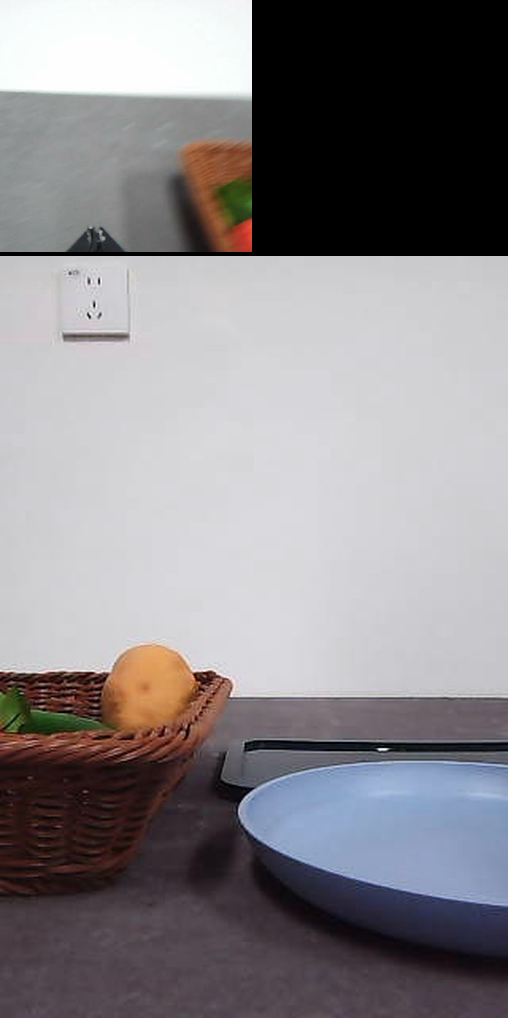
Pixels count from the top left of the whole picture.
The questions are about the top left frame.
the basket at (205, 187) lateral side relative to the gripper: Right.
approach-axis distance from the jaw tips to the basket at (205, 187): 7 inches.
